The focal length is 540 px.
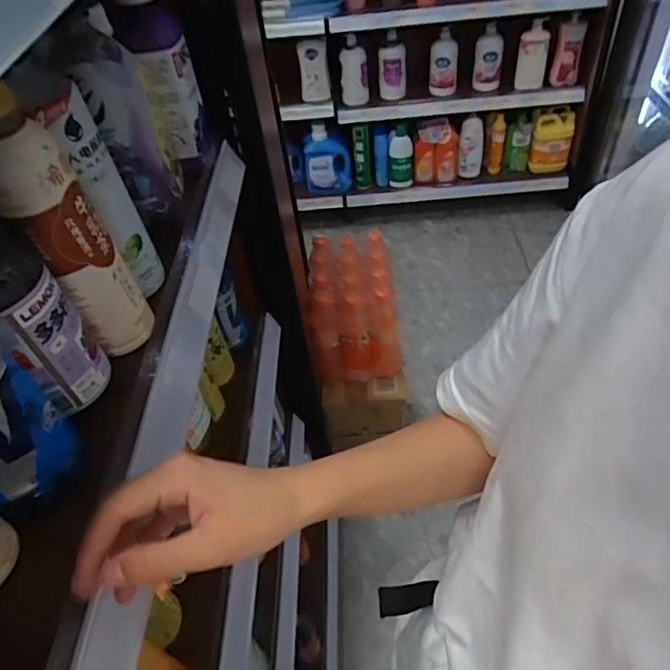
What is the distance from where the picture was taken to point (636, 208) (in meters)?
0.24

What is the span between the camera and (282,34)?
5.448ft

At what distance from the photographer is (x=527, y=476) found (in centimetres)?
26.5

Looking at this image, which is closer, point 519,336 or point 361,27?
point 519,336

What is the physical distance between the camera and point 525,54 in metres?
1.78

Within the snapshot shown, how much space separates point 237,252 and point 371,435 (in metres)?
0.56

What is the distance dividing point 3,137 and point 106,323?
142 mm

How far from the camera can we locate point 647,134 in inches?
74.44

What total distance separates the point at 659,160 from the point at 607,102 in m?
2.04

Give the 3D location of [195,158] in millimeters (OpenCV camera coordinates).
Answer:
(-155, -196, 625)

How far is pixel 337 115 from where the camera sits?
76.61 inches

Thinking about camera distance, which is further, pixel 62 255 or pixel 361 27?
pixel 361 27

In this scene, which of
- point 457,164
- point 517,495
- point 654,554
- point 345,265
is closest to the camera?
point 654,554

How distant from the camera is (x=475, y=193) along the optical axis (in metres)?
2.24

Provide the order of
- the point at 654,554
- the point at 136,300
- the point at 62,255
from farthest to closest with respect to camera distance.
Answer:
1. the point at 136,300
2. the point at 62,255
3. the point at 654,554

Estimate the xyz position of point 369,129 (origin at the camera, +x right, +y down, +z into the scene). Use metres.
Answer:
(0.125, -0.733, 1.983)

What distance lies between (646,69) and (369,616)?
1804 mm

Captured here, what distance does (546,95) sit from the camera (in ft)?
6.17

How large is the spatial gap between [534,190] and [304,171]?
93.3cm

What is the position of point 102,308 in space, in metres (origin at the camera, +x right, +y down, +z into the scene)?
(-0.175, -0.019, 0.417)

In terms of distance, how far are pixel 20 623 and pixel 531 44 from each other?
6.447 ft

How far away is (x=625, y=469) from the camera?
21.4 cm

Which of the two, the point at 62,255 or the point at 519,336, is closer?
the point at 519,336
